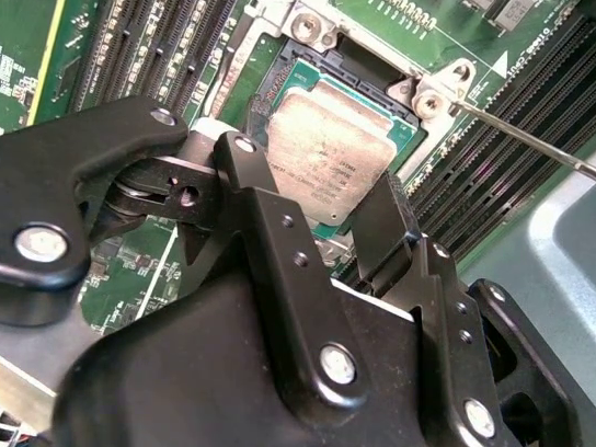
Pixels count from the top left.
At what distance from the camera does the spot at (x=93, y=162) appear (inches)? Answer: The depth is 3.3 inches.
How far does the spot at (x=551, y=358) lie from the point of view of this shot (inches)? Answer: Around 4.3 inches.
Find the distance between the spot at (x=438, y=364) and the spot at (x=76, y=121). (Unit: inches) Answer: Around 3.5 inches.
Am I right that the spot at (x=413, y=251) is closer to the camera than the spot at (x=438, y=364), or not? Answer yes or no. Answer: no
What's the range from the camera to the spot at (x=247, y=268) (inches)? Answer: Depth: 3.4 inches.
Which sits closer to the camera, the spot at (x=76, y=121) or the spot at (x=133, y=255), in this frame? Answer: It looks like the spot at (x=76, y=121) is nearer.
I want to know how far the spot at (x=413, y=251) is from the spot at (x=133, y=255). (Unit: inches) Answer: About 4.6 inches, straight-line.
